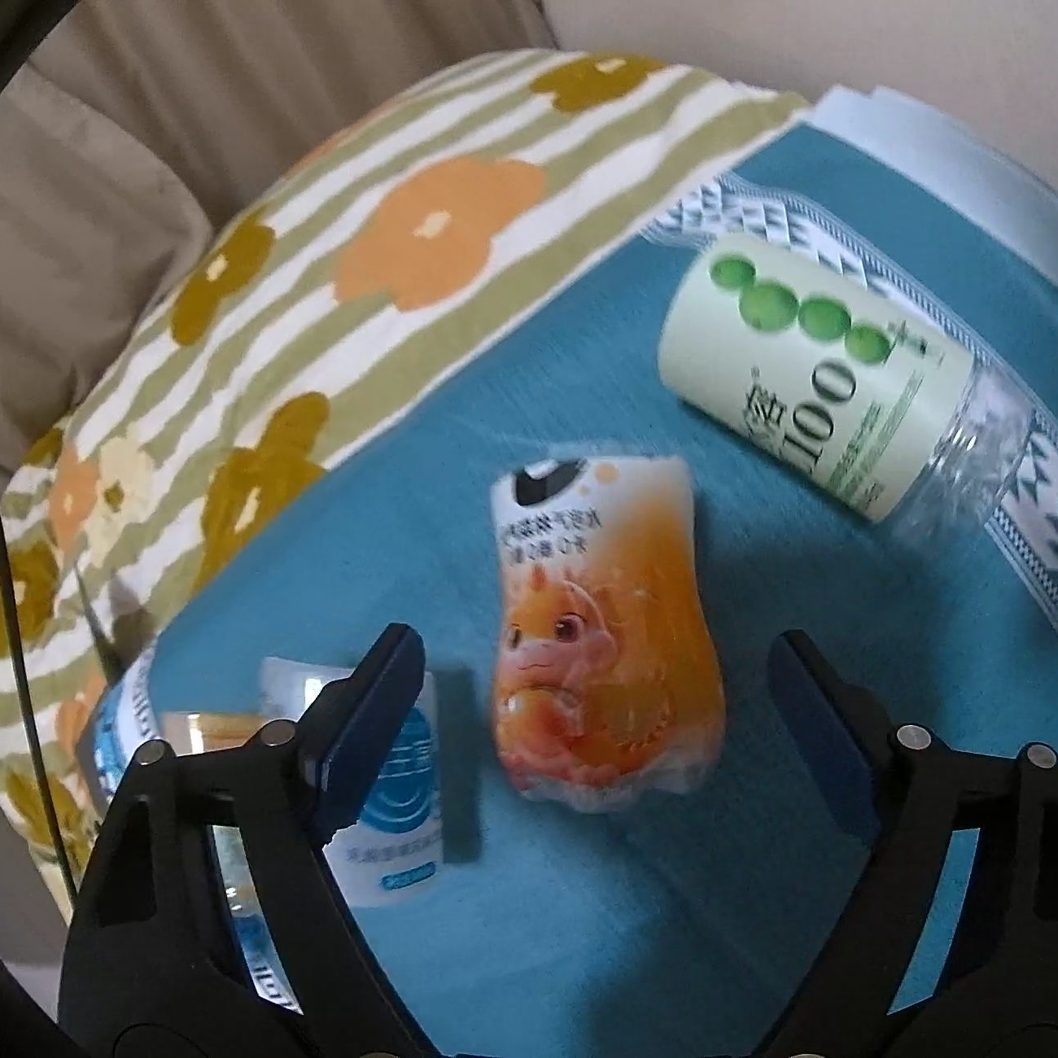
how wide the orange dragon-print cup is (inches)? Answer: 2.0
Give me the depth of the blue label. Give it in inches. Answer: 4.4
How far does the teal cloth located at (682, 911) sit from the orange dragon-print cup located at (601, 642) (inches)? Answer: 4.3
